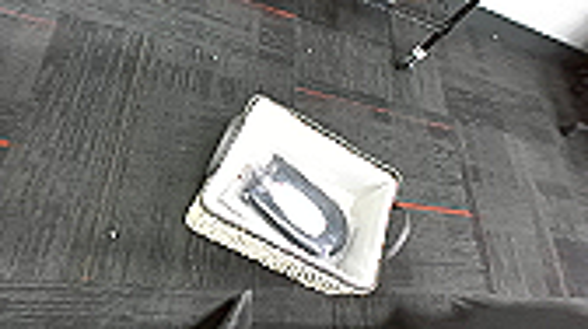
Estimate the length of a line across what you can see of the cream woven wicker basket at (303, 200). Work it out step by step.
True size ≈ 39.1 cm
Opposite edges: (213, 155), (382, 240)
Apparent size = √((382 − 213)² + (240 − 155)²) = 189 px
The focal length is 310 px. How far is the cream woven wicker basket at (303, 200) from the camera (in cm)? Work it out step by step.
Distance from the camera = focal length × true size / apparent size = 310 × 39.1 / 189 = 64.1 cm
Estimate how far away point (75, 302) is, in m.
0.56
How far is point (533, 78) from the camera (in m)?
1.56
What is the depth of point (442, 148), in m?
1.10
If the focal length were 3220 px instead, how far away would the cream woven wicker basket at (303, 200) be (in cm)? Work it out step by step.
Distance from the camera = focal length × true size / apparent size = 3220 × 39.1 / 189 = 666.1 cm
